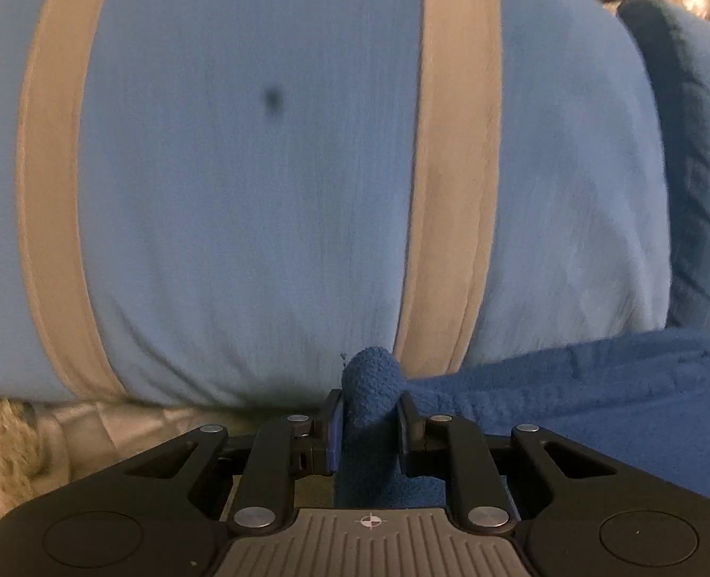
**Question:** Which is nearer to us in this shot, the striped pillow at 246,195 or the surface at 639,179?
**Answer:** The striped pillow at 246,195, by the look of it.

